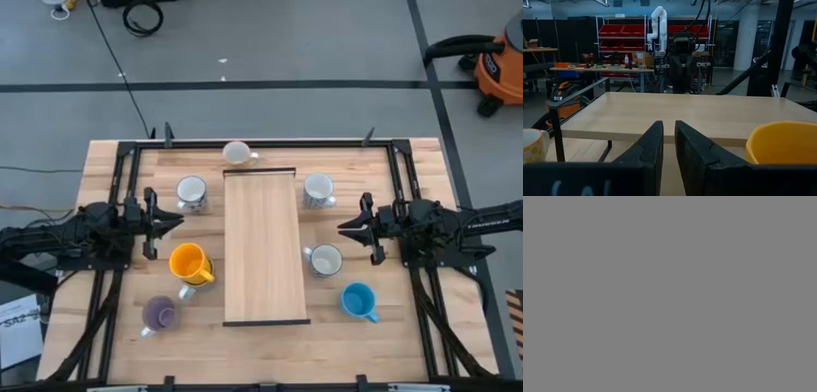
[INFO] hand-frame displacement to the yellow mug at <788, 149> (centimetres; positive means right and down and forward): [11, 4, 4]
